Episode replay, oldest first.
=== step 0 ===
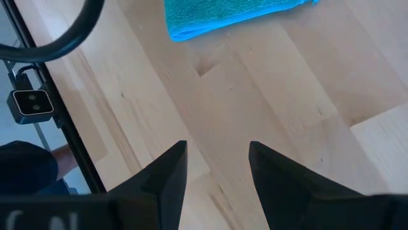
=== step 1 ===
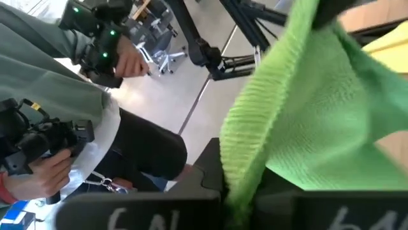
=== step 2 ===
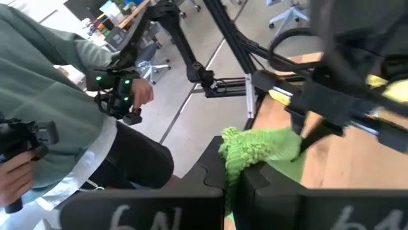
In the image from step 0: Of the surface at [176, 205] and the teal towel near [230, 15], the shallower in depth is the surface at [176, 205].
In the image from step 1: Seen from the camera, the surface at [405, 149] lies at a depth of 32.5 cm.
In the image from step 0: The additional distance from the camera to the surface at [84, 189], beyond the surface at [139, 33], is 8.5 cm.
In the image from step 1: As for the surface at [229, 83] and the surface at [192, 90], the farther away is the surface at [192, 90].
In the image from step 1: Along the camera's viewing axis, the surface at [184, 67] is 356.2 cm out.
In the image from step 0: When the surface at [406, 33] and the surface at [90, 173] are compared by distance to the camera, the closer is the surface at [406, 33].
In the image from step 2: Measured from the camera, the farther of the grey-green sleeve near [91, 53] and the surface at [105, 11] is the surface at [105, 11].
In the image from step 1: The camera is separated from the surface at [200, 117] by 241.2 cm.
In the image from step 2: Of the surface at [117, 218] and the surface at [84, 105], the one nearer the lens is the surface at [117, 218].
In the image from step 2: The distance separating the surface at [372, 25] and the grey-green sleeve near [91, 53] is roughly 71.4 cm.
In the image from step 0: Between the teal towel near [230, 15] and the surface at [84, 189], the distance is 34.5 cm.
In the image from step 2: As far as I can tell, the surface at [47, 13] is 401.5 cm from the camera.
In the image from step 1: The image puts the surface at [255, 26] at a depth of 54.0 cm.
